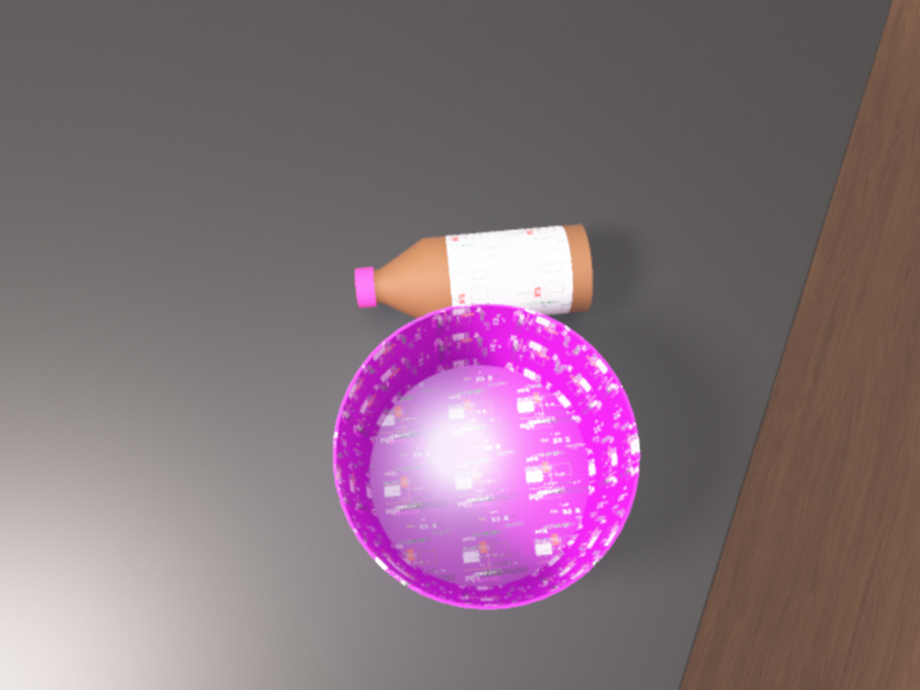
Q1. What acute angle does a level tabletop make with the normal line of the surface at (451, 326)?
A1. ~2 deg

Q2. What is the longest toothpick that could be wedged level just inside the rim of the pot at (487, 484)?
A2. ~7.2 inches

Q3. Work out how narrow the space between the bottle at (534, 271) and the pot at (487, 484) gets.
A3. ~0.9 inches

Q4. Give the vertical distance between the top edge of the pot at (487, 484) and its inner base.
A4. ~4.8 inches

